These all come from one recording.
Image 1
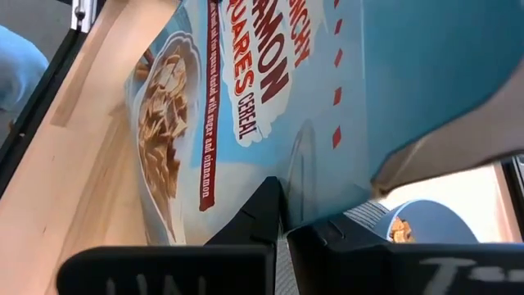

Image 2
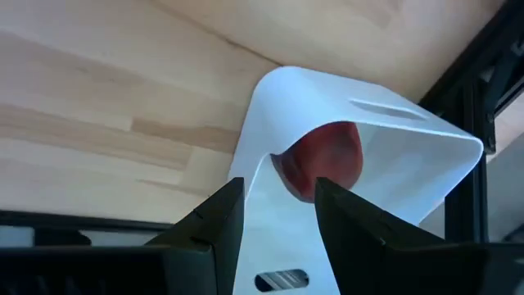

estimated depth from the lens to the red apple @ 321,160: 0.169m.
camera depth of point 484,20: 0.204m.
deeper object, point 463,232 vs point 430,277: Point 463,232.
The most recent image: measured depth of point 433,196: 0.208m.
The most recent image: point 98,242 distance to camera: 0.247m.
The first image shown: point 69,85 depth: 0.298m.
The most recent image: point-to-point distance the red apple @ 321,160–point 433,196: 0.109m.
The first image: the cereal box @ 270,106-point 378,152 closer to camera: Point 378,152.
